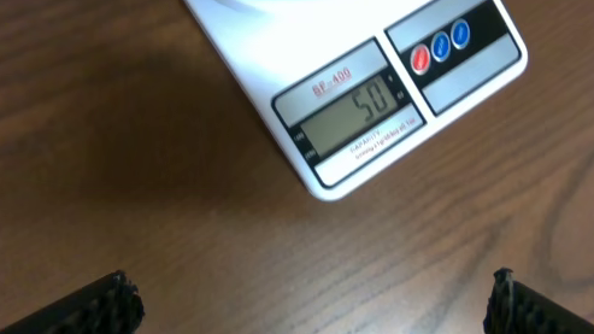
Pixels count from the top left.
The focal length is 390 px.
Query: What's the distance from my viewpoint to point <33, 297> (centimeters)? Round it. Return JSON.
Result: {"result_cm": 19}
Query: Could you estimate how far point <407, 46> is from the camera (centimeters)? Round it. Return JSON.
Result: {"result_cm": 21}
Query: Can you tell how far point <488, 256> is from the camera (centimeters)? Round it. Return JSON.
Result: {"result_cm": 22}
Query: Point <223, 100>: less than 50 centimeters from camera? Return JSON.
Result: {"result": true}
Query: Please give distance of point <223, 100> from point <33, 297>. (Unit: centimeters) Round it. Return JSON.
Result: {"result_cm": 13}
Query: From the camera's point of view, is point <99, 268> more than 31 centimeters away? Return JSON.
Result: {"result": false}
